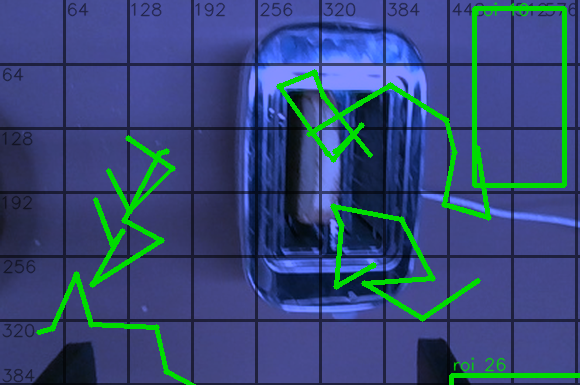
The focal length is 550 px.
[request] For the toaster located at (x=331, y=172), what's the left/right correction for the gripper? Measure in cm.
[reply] Around 4.2 cm right.
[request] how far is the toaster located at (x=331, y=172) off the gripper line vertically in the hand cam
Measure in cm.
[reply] Just 1.6 cm up.
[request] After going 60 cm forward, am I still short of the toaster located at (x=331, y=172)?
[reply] no
